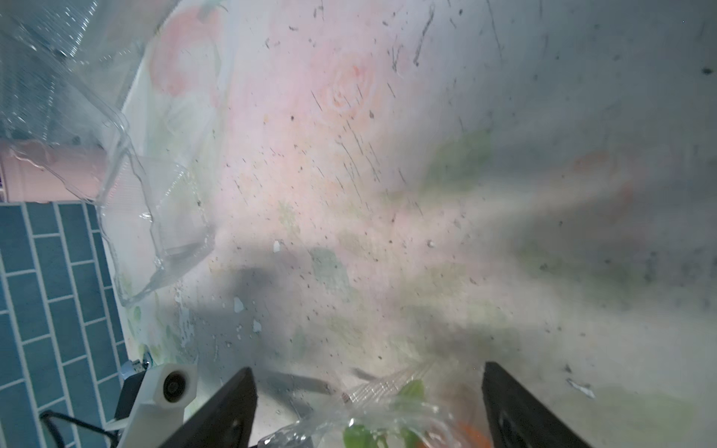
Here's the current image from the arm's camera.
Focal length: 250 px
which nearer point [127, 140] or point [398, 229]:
point [398, 229]
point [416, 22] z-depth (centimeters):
14.6
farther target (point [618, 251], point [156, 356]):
point [156, 356]
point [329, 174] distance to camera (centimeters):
19.4
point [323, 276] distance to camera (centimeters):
21.1
